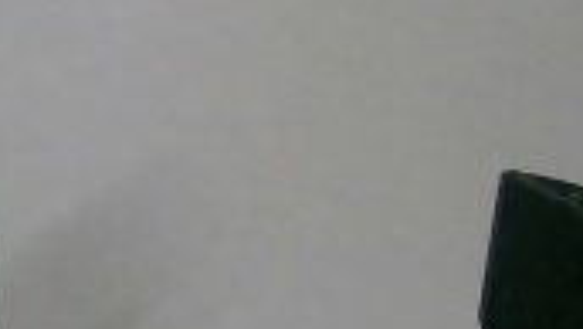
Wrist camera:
- which is nearer, the spot at pixel <401, 79> or the spot at pixel <93, 211>
[1] the spot at pixel <401, 79> [2] the spot at pixel <93, 211>
- 2
- Which sits in front relative to the camera, the spot at pixel <154, 113> or the spot at pixel <123, 286>?
[1] the spot at pixel <154, 113> [2] the spot at pixel <123, 286>
- 2
- What is the distance between the camera and the spot at pixel <262, 211>?
[1] 0.137 m [2] 0.201 m
- 2
- Depth estimate for the spot at pixel <357, 256>, please.
[1] 0.139 m [2] 0.209 m
- 2
- Find the distance between the spot at pixel <79, 76> and the spot at pixel <154, 113>.
[1] 0.023 m [2] 0.039 m
- 1
